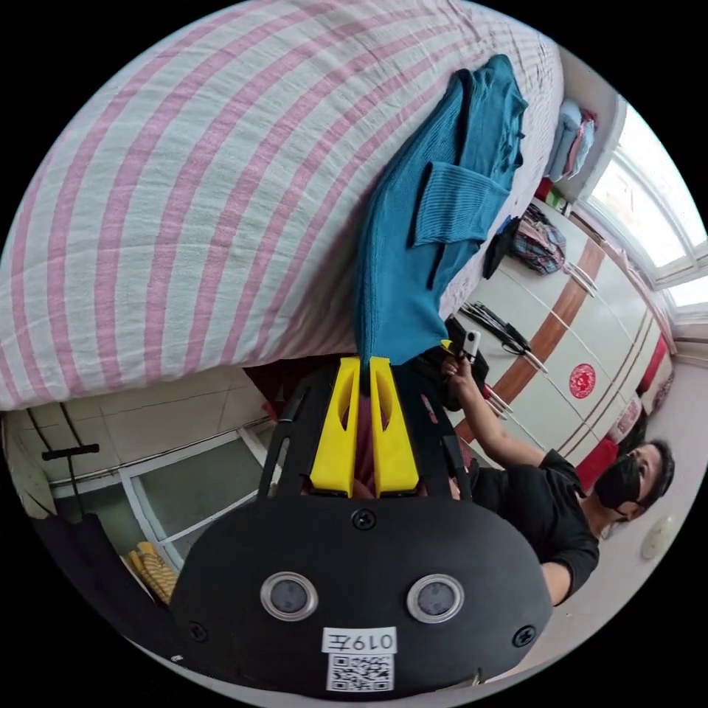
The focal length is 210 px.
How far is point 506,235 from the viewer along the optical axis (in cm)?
75.8

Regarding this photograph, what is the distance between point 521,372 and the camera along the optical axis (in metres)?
1.608

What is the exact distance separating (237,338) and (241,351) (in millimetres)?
20

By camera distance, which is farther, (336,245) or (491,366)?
(491,366)

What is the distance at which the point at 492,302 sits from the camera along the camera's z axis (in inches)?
66.64

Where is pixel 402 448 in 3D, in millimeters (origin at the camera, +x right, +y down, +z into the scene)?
(16, 34, 73)

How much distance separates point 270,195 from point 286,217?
25 millimetres

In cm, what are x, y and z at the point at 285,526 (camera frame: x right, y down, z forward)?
(-2.0, 4.6, 4.3)

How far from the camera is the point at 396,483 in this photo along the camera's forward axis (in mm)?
61

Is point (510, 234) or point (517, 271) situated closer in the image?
point (510, 234)

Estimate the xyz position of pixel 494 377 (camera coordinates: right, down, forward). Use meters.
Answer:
(1.297, 0.177, 1.734)

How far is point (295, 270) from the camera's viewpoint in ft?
0.599

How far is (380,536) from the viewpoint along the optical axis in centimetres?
4.2

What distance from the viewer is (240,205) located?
0.336ft

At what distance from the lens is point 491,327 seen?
169.4cm

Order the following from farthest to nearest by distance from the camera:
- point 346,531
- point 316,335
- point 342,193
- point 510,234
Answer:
point 510,234
point 316,335
point 342,193
point 346,531

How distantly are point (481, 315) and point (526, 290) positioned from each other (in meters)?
0.539

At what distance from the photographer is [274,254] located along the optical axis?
153 millimetres

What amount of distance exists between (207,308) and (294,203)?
108 millimetres

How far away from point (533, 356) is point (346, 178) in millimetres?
2162

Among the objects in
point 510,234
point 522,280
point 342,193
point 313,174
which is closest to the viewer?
point 313,174

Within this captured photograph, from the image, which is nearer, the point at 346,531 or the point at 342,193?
the point at 346,531

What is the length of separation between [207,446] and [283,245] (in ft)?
4.837
